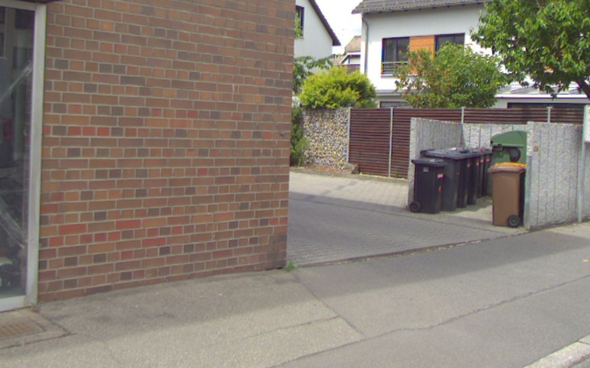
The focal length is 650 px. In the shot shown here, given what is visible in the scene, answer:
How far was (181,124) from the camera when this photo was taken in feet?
18.5

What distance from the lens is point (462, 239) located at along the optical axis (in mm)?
8851

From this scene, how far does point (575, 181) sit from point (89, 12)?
29.4ft

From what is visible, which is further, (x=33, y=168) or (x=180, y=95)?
(x=180, y=95)

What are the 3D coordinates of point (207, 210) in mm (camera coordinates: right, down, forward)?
(-806, 231, 5924)

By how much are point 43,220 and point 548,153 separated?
830 centimetres

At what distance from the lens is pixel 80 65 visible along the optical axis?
195 inches

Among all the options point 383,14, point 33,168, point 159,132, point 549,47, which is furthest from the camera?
point 383,14

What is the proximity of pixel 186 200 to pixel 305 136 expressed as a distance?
14.0 metres

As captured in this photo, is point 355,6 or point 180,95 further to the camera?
point 355,6

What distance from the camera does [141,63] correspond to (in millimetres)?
5331

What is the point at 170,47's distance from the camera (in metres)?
5.52

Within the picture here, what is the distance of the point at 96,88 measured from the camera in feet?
16.6

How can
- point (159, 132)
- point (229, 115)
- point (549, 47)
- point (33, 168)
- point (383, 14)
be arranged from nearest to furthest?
point (33, 168) < point (159, 132) < point (229, 115) < point (549, 47) < point (383, 14)

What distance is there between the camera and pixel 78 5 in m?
4.90

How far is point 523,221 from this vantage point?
10.3 metres

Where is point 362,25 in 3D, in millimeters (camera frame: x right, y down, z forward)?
(3154, -7277, 30874)

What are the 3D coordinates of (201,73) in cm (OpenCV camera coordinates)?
(-85, -96, 577)

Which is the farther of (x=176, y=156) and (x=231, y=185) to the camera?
(x=231, y=185)

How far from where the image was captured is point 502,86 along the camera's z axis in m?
22.5

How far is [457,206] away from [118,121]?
318 inches

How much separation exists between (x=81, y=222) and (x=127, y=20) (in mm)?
1628

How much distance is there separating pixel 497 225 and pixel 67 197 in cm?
712
